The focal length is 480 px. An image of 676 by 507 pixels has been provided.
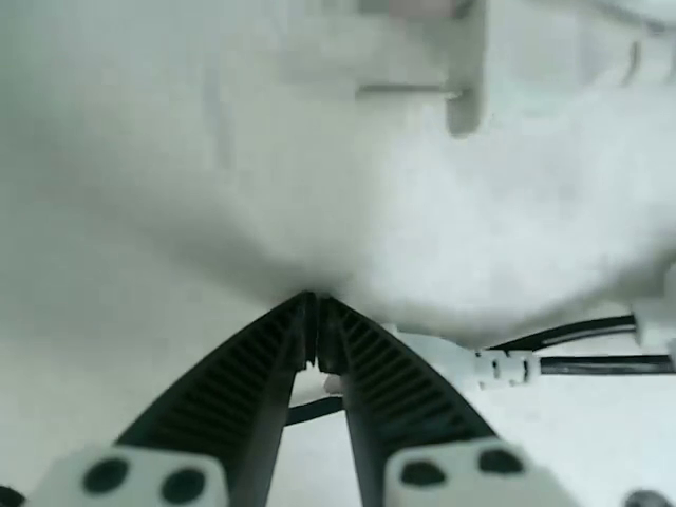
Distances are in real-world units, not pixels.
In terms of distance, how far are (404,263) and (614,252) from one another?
54mm

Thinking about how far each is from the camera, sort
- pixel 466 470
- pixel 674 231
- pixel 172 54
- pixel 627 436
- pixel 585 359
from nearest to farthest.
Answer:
pixel 466 470, pixel 172 54, pixel 674 231, pixel 585 359, pixel 627 436

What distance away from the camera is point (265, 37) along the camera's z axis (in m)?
0.096

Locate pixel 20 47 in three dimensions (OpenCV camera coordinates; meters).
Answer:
(-0.063, -0.041, 0.097)

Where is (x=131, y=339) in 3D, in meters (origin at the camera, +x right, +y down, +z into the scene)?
(-0.065, 0.030, 0.155)

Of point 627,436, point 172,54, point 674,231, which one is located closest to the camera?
point 172,54

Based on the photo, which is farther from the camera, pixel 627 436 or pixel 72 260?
pixel 627 436

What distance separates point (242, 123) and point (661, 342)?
0.417 ft

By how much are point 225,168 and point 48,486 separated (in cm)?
7.2

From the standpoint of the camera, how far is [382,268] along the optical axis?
0.438ft

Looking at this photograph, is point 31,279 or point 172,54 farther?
point 31,279

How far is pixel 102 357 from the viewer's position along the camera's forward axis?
0.161 metres

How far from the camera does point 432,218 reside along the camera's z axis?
12.2 cm

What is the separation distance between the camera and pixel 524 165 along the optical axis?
111mm

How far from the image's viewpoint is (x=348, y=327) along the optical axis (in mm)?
119

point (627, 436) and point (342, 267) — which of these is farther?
point (627, 436)

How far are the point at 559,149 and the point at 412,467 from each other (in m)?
0.076

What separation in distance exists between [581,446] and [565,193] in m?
0.115

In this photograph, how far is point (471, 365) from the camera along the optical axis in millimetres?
138

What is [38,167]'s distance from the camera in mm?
115

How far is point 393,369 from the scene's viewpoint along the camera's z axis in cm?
10.2

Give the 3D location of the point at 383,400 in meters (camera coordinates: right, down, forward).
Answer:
(0.010, 0.030, 0.094)

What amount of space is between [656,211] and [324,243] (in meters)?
0.082
